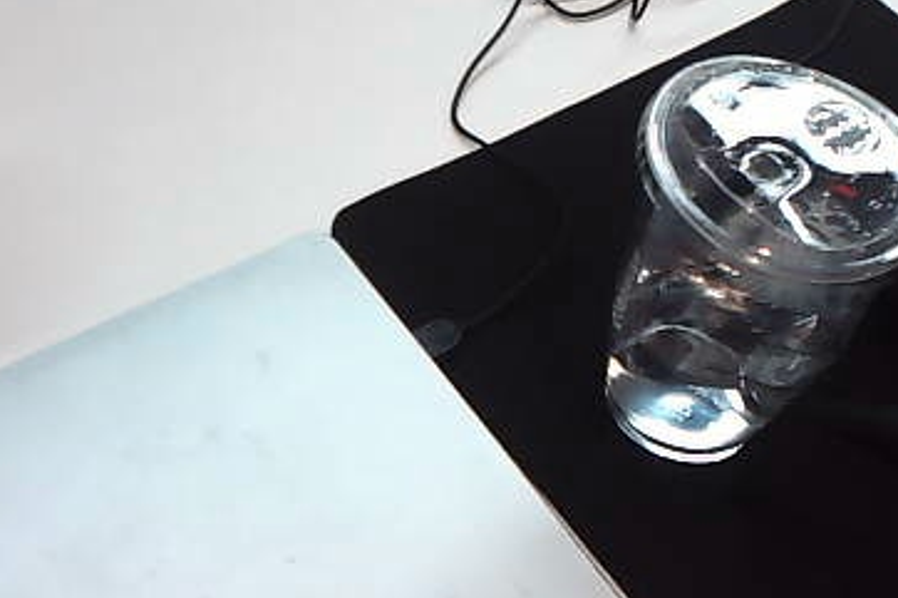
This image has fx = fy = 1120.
Input: Ignoring left and right, is the laptop up or down from the cup in the picture?
Output: Down.
Input: Does the laptop need to be pushed right or left to be horizontally centred in the photo?
Output: Right.
Input: Picture the camera frozen in place: which way must the cup move to reach the horizontal centre of the image?
Output: Left.
Input: If the fingers spread to 40mm, is the cup too wide for them?
Output: Yes.
